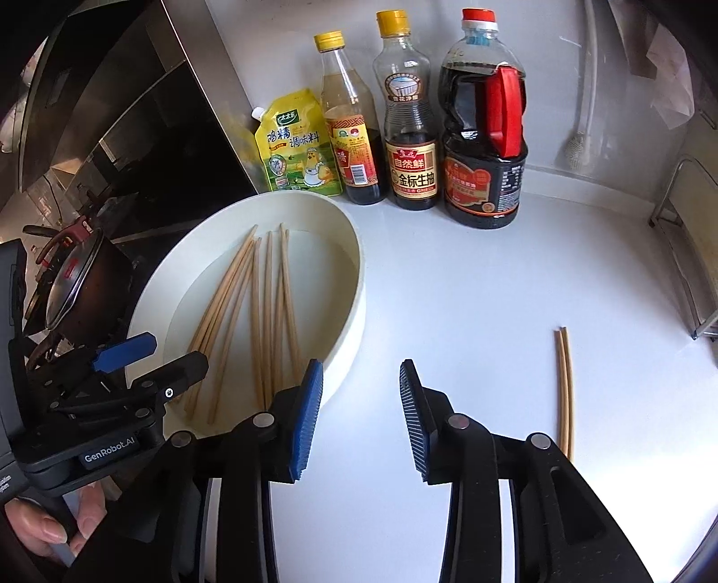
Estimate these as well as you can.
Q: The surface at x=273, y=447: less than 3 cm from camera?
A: no
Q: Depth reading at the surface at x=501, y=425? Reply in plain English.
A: I'd estimate 19.3 cm.
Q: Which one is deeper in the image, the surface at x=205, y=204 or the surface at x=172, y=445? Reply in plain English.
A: The surface at x=205, y=204, by depth.
